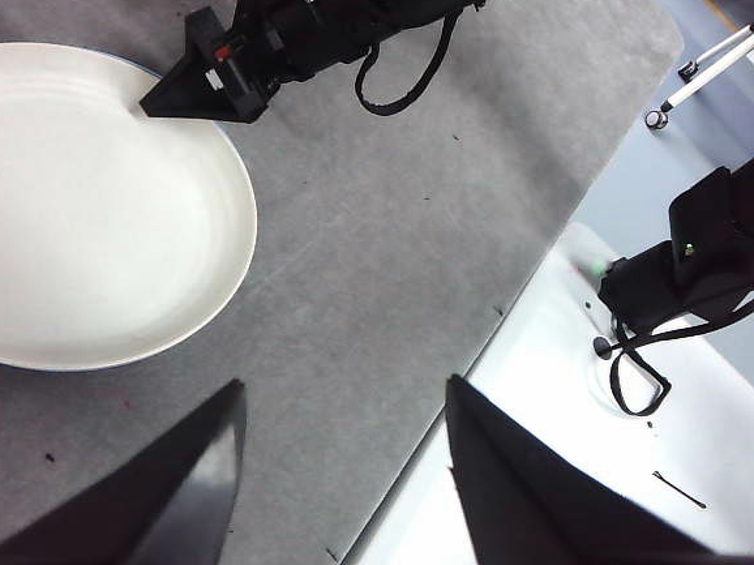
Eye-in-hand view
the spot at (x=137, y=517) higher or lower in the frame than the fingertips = lower
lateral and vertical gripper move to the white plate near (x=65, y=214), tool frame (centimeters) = left 15.5, down 2.4
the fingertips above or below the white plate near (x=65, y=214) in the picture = below
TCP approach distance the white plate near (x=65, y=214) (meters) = 0.208
